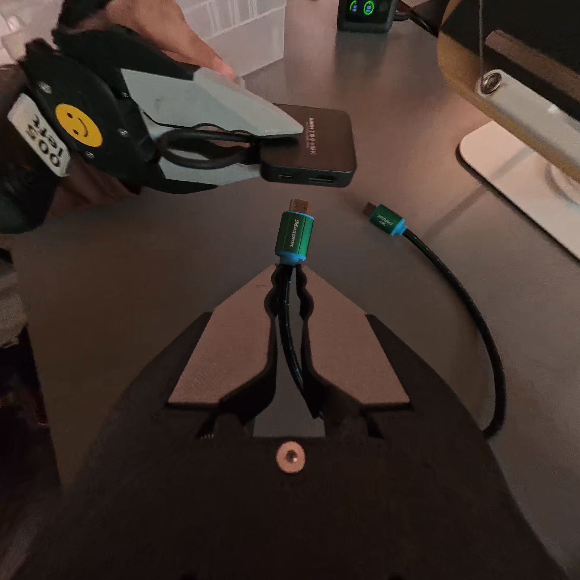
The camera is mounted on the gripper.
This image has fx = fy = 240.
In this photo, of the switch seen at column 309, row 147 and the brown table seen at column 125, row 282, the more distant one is the brown table.
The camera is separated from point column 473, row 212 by 242 mm.
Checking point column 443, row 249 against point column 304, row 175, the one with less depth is point column 304, row 175.
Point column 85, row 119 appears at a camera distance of 155 mm.
